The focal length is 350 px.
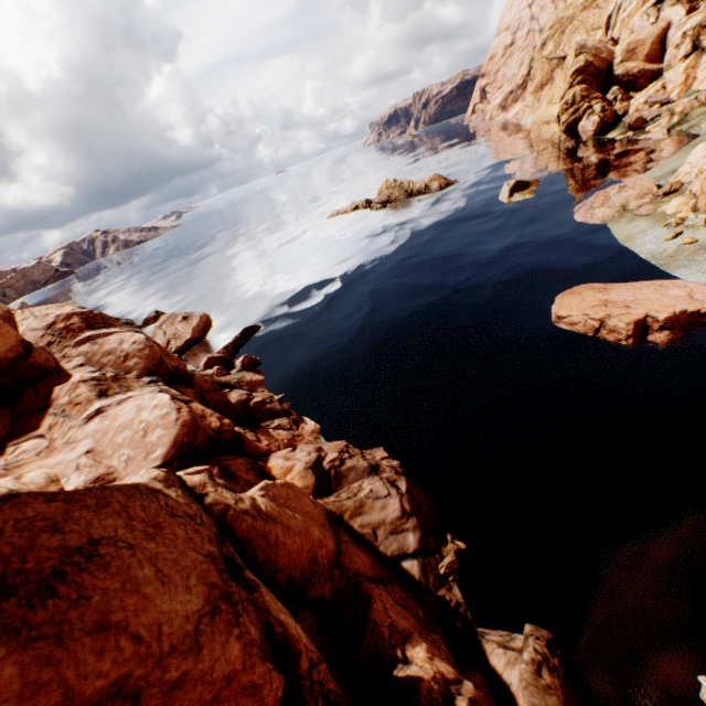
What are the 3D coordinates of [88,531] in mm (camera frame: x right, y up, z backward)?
(-2184, -1473, -2918)

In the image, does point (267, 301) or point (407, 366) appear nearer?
point (407, 366)

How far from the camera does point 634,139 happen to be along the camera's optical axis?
1226 inches

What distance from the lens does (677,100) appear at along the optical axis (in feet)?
103

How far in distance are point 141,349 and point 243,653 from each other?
10.3 metres

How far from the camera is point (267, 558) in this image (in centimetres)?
477

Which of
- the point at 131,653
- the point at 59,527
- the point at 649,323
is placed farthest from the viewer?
the point at 649,323

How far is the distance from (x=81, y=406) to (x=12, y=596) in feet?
24.0

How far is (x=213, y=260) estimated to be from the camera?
165 ft

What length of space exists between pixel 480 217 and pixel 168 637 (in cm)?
2952

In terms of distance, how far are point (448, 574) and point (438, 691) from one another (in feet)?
12.2

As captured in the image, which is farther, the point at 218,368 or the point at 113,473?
the point at 218,368

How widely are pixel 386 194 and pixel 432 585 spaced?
4314 cm

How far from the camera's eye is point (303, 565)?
534 centimetres

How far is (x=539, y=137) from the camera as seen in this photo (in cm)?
4738

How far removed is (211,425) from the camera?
29.0 feet

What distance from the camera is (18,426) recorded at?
8.25 metres

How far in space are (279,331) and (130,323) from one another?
30.1 ft

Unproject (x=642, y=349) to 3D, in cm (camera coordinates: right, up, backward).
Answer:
(890, 12, -1084)

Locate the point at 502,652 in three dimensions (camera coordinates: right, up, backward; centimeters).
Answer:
(245, -491, -578)

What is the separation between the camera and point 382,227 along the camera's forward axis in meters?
34.2

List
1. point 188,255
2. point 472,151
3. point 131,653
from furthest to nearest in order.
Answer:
1. point 188,255
2. point 472,151
3. point 131,653

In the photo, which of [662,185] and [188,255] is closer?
[662,185]
